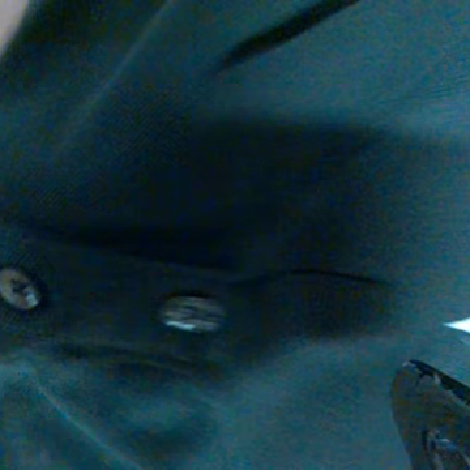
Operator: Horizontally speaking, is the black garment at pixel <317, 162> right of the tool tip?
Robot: yes
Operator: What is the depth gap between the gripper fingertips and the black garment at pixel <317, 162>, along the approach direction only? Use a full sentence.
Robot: The black garment at pixel <317, 162> lies ahead of the gripper tips, along the gripper axis, by 85 mm.
